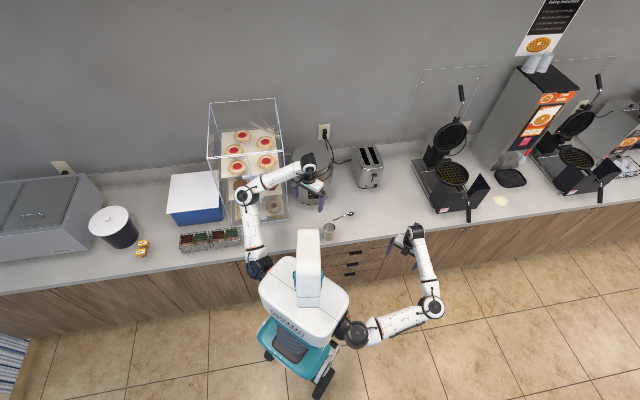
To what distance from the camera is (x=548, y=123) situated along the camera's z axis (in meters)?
1.77

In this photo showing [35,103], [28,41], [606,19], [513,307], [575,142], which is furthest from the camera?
[513,307]

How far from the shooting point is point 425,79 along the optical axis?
1721mm

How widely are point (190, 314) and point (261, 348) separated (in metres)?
0.61

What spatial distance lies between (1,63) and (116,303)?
4.376 ft

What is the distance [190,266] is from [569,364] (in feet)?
8.78

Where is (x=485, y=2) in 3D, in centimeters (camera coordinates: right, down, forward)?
(78.0, -93.1, 144.3)

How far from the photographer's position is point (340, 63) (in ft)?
5.09

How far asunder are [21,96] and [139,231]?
799mm

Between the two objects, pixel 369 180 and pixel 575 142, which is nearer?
pixel 369 180

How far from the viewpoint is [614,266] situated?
2.69m

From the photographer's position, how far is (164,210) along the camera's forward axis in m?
1.79

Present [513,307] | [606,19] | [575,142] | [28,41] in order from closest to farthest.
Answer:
1. [28,41]
2. [606,19]
3. [575,142]
4. [513,307]

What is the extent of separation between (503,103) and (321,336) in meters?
1.73

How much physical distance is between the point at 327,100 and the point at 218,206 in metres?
0.83

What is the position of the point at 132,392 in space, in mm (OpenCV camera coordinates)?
(-1230, 1263, 2008)

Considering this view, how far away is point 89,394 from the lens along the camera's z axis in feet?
6.54

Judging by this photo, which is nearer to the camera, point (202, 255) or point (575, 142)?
point (202, 255)

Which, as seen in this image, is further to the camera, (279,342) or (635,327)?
(635,327)

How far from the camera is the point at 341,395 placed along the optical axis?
2037 millimetres

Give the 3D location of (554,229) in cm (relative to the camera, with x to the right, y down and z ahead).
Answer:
(168.9, 21.2, 220.4)

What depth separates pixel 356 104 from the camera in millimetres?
1770

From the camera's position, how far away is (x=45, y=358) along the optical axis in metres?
2.11
